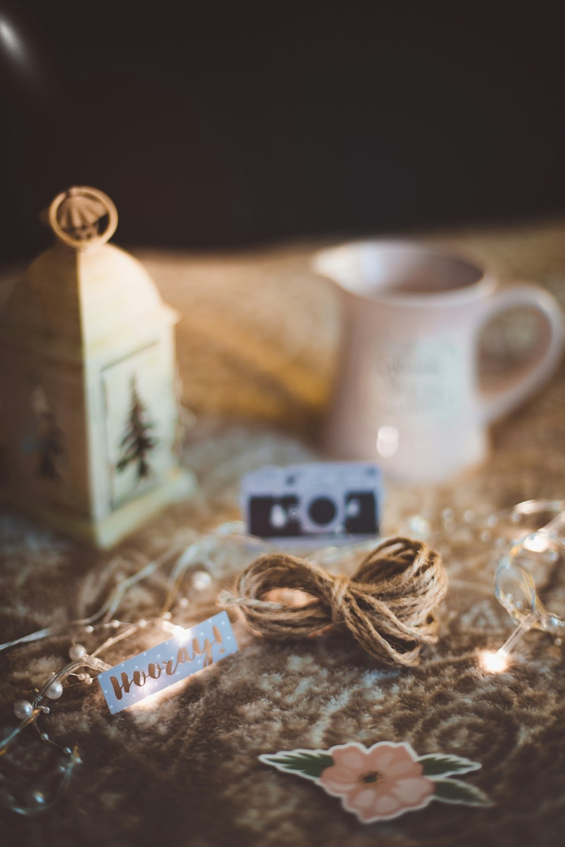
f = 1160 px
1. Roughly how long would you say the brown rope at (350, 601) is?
I'd say 8.5 centimeters.
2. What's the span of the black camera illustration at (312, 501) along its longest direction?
I make the black camera illustration at (312, 501) about 6.2 centimeters.
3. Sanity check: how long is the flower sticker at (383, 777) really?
It's about 8.3 centimeters long.
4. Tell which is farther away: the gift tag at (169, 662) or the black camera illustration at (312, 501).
The black camera illustration is deeper.
